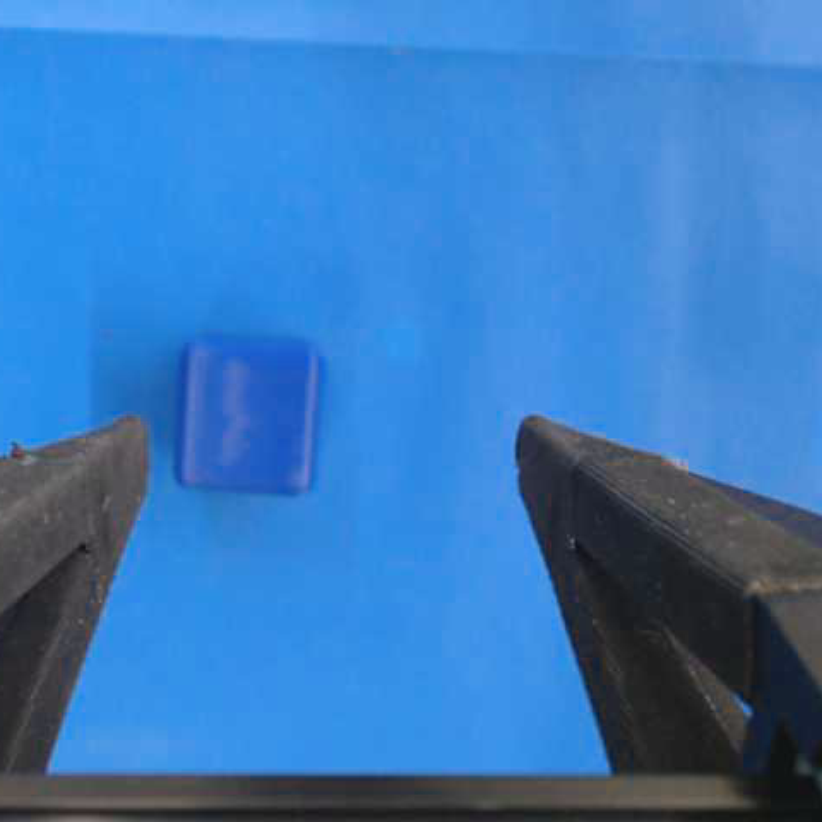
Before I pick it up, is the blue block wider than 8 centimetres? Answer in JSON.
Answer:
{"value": false}
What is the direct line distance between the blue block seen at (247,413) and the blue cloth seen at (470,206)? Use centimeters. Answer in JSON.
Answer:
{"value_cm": 9.7}
